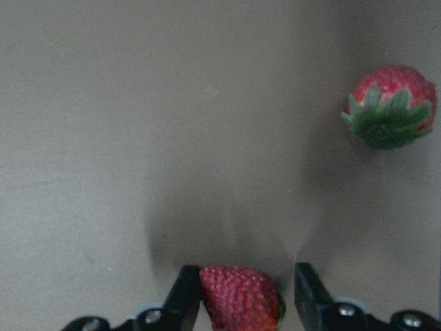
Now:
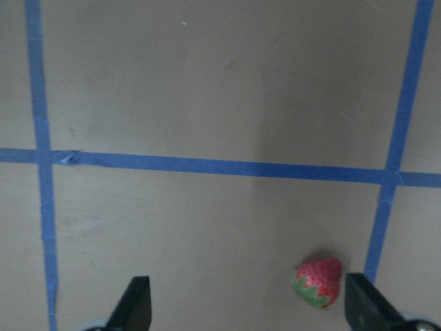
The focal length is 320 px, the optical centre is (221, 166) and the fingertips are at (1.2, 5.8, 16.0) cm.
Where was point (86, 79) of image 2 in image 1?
out of view
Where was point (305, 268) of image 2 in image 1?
[369, 80]
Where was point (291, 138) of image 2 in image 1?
out of view
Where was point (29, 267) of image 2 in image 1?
out of view
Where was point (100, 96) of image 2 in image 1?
out of view
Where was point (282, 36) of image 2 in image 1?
out of view
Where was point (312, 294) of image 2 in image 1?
[402, 104]
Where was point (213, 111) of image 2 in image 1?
out of view
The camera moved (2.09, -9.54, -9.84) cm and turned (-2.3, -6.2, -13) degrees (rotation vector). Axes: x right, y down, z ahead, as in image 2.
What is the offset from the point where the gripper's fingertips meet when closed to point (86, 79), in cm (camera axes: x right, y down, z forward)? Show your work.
Match in image 1: out of view, so can't triangulate
Estimated depth ~ 20.6 cm
Right of the camera = (x - centre x) * depth / focal length = (86 - 221) * 20.6 / 320 = -8.7 cm
Down from the camera = (y - centre y) * depth / focal length = (79 - 166) * 20.6 / 320 = -5.6 cm
Offset = (right, down, depth) - fingertips = (-8.7, -5.6, 20.6) - (1.2, 5.8, 16.0) = (-9.9, -11.4, 4.6) cm
Is that point where the fingertips would close? no
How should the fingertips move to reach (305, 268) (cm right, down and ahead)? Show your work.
Match in image 1: (369, 80)
Lens distortion: small
With the camera's turn undone = (369, 80) rotated by (2.3, 6.2, 13) degrees = (434, 103)
Shift in y = 103 - 268 = -165 px
Pixels from centre = 103 - 166 = -63 px
Depth = (focal length * move down - pixels from centre * move ahead) / shift = (320 * (-9.54) - (-63) * (-9.84)) / (-165) = (-3052.8 - 619.92) / (-165) = -3672.72 / (-165) = 22.3 cm
Right of the camera = (x - centre x) * depth / focal length = (305 - 221) * 22.3 / 320 = 5.9 cm
Down from the camera = (y - centre y) * depth / focal length = (268 - 166) * 22.3 / 320 = 7.1 cm
Offset = (right, down, depth) - fingertips = (5.9, 7.1, 22.3) - (1.2, 5.8, 16.0) = (4.7, 1.3, 6.3) cm
Is that point where the fingertips would close? no
